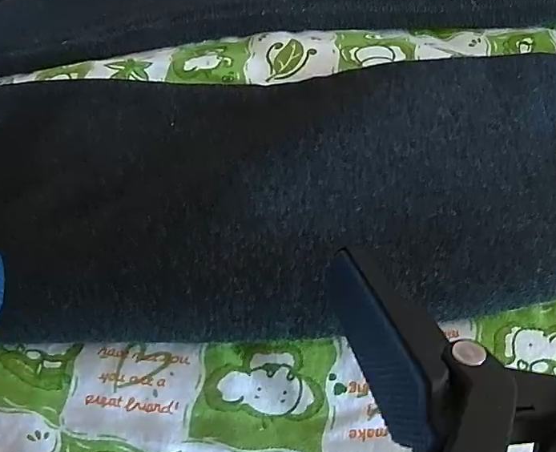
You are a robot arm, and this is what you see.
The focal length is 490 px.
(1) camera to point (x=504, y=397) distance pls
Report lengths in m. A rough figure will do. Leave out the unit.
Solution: 0.08
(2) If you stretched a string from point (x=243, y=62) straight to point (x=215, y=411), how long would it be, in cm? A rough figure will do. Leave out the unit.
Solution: 15
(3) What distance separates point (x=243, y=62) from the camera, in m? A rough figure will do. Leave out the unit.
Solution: 0.22
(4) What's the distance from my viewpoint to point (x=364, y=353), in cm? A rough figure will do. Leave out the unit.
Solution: 10
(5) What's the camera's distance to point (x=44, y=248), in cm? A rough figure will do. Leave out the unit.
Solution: 16
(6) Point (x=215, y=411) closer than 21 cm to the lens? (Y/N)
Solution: Y.
